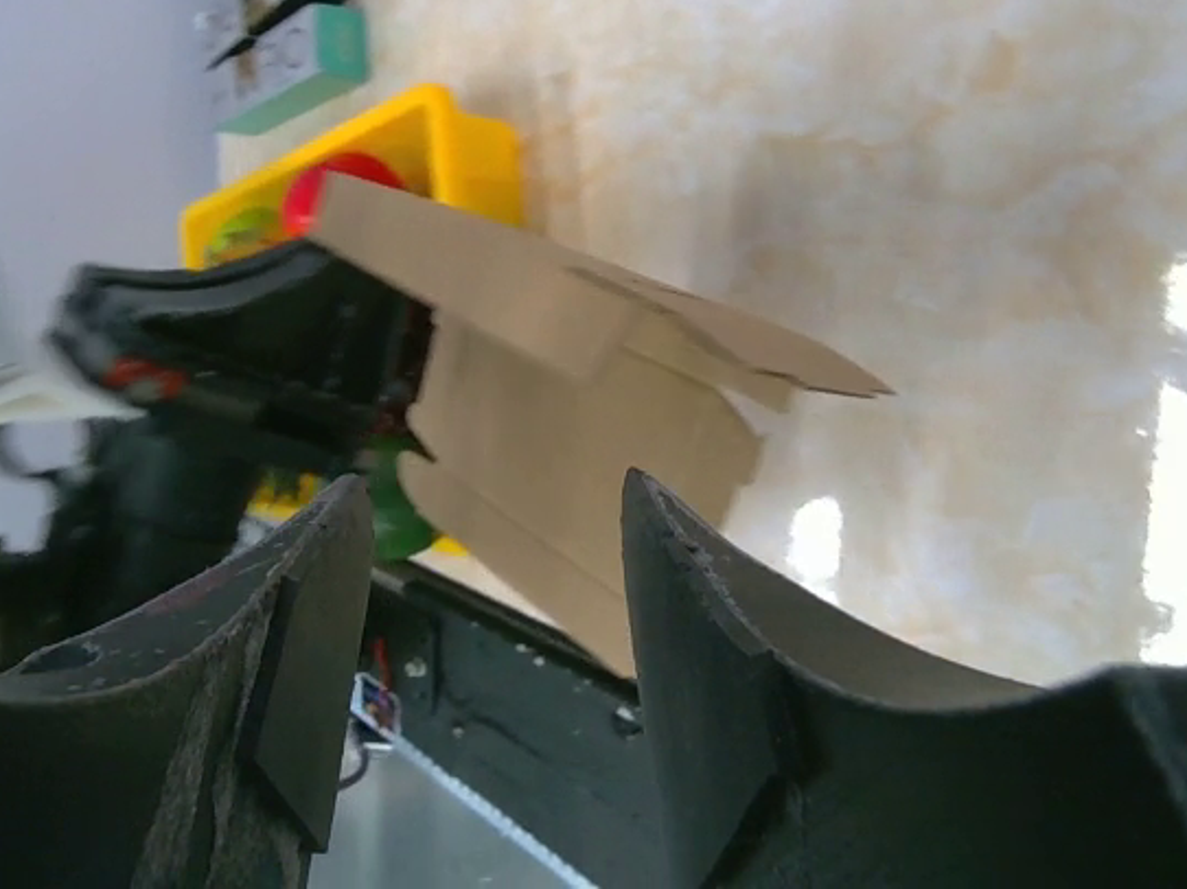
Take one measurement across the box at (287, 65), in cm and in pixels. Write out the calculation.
Physical size ≈ 5.7 cm
Endpoints: (270, 31), (308, 107)
Size in pixels = sqrt((308 - 270)^2 + (107 - 31)^2) = 85 px
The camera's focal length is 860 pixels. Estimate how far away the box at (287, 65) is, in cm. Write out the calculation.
Depth = focal length * physical size / size in pixels = 860 * 5.7 / 85 = 57.7 cm
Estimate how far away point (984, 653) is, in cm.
31.3
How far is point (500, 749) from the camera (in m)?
0.53
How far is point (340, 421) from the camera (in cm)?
30.2
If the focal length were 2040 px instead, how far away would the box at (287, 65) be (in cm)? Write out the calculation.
Depth = focal length * physical size / size in pixels = 2040 * 5.7 / 85 = 136.8 cm
